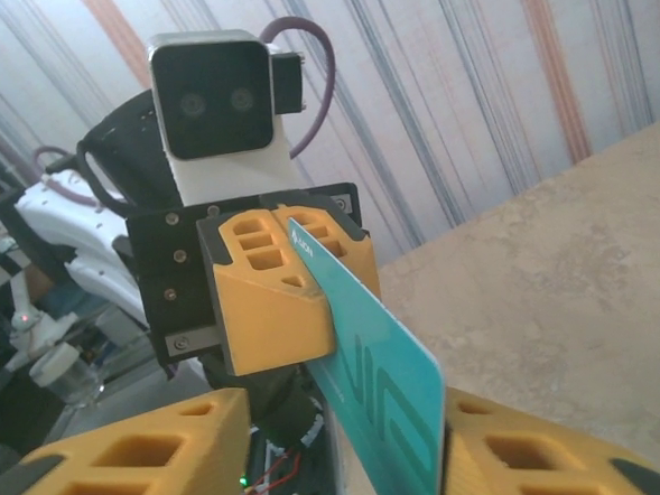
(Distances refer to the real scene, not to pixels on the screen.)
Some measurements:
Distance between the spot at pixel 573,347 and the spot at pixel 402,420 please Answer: ~39.6 cm
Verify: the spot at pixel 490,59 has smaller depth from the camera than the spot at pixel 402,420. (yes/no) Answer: no
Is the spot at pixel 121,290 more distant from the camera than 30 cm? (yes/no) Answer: yes
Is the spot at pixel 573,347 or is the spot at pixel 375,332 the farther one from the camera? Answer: the spot at pixel 573,347
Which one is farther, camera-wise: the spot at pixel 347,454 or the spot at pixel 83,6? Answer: the spot at pixel 83,6
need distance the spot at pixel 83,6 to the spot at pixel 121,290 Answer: ~40.7 cm
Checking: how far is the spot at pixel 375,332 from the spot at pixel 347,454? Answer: ~40.6 cm
